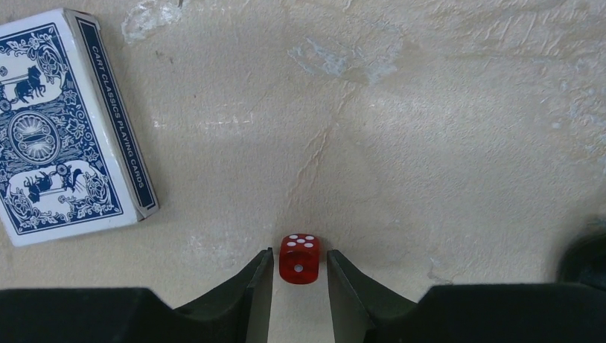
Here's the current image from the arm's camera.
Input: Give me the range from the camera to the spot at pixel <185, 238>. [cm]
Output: 16.1 cm
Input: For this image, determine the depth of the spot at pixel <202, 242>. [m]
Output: 0.161 m
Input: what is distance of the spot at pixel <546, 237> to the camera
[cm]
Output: 14.6 cm
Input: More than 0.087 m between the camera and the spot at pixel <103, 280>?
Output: yes
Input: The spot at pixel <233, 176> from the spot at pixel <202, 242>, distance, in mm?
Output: 38 mm
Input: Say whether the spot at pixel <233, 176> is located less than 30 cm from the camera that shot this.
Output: yes
